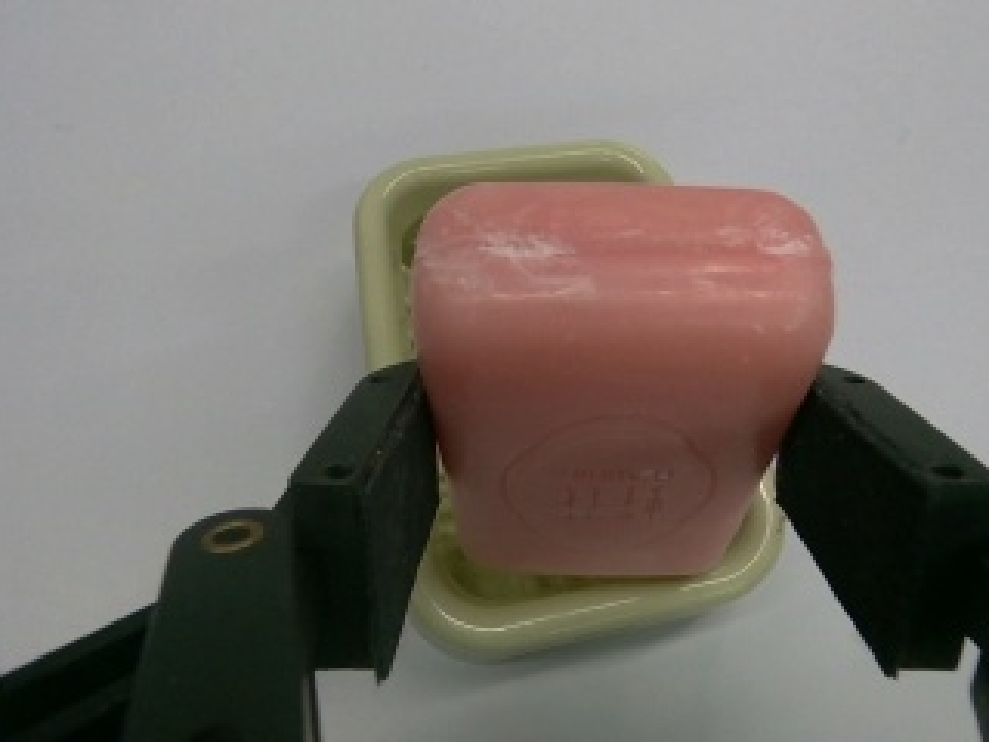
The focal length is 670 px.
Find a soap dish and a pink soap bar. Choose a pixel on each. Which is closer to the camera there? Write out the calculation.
Soap dish: pixel (496, 613), depth ≈ 13.1 cm
Pink soap bar: pixel (625, 301), depth ≈ 7.7 cm
Compare the depths: 7.7 < 13.1
Closer to the camera: pink soap bar
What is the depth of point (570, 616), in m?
0.131
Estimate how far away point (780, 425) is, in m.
0.088
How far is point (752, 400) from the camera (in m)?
0.083
